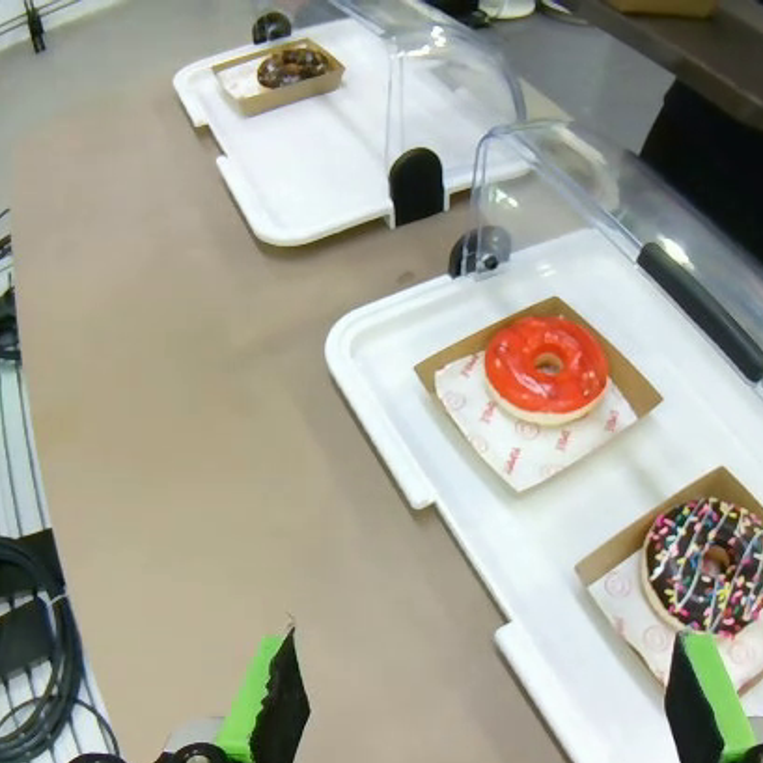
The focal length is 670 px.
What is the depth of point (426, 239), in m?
0.613
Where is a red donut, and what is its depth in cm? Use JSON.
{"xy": [547, 362], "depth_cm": 50.0}
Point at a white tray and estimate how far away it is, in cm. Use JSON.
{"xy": [584, 679], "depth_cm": 40.7}
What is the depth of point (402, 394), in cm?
51.1
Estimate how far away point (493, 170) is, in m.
0.447
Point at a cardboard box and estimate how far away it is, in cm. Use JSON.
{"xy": [235, 73], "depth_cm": 75.3}
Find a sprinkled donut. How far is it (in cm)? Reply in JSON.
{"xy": [713, 573], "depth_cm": 41.4}
